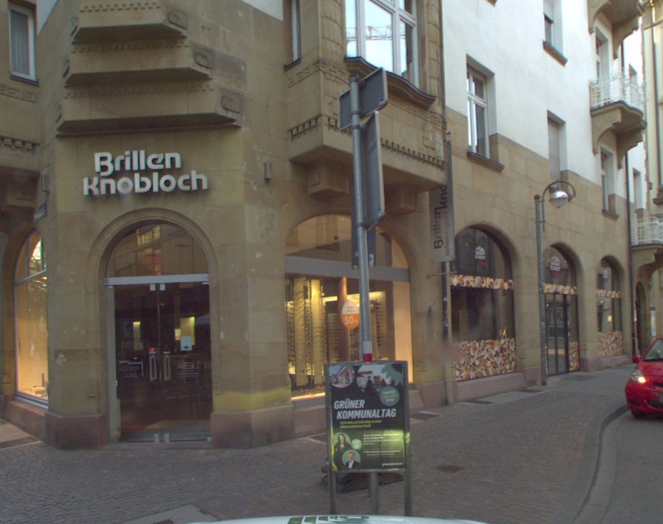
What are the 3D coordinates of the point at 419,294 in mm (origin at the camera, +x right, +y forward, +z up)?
(1650, 9332, -611)

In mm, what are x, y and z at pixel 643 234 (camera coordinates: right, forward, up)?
(12124, 19858, 969)

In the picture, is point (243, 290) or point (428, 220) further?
point (428, 220)

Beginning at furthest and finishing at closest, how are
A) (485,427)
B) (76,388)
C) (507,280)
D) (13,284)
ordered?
(507,280), (13,284), (485,427), (76,388)

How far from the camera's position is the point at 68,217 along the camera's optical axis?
6.80 metres

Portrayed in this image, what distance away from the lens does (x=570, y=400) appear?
31.1ft

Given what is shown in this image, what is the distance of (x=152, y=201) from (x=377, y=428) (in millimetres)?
4488

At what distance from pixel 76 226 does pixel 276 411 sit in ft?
12.0

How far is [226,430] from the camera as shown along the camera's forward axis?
630 cm

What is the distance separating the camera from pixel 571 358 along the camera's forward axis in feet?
47.3

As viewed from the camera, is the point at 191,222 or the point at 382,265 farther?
the point at 382,265

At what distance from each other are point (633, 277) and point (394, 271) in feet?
42.9

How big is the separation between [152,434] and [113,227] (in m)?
3.04

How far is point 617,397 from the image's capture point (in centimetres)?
994

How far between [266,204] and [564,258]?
11.6 m

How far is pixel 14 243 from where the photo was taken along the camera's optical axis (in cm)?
902

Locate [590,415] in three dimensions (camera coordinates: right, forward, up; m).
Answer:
(4.22, 7.93, -2.47)

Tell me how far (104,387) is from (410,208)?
556cm

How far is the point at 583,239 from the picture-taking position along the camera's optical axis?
1520 cm

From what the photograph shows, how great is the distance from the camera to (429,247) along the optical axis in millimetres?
9599

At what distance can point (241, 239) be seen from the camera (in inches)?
264

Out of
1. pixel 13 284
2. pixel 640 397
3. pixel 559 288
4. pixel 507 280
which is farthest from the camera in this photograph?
pixel 559 288

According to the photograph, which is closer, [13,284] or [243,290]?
[243,290]
